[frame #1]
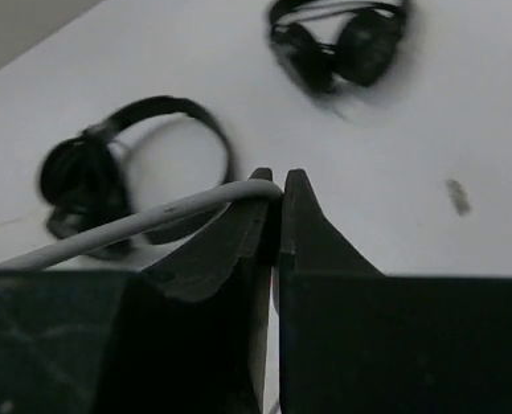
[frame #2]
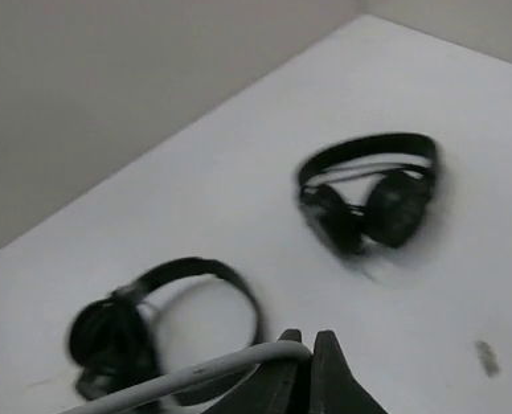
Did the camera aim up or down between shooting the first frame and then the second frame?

up

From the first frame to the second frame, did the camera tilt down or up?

up

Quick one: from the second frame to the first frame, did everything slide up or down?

up

